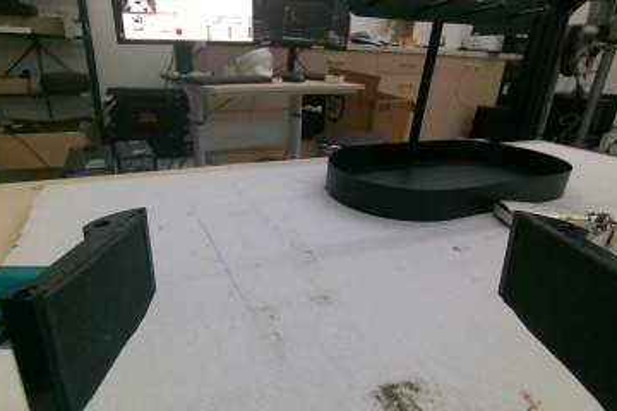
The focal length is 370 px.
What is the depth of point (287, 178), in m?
0.467
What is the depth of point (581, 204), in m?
0.418
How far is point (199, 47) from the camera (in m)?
1.730
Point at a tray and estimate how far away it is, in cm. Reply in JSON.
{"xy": [448, 177], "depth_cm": 48.4}
